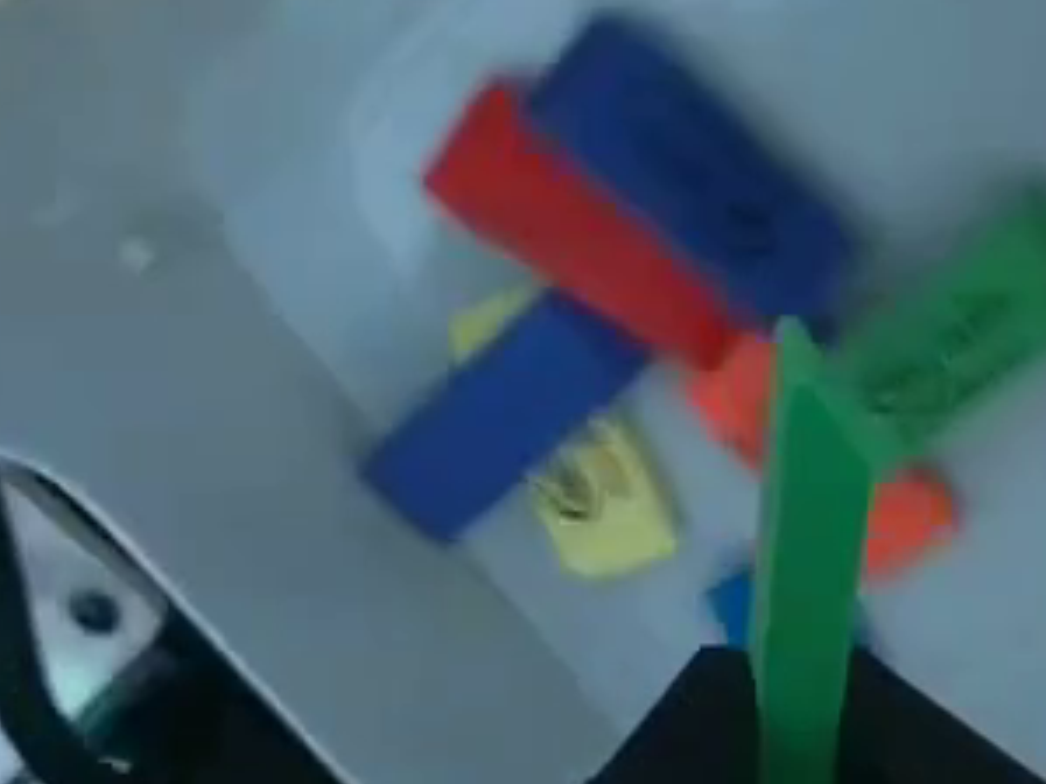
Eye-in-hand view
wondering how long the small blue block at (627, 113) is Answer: approximately 5.2 cm
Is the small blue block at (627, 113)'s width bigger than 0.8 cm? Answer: yes
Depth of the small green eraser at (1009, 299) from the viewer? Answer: approximately 16.3 cm
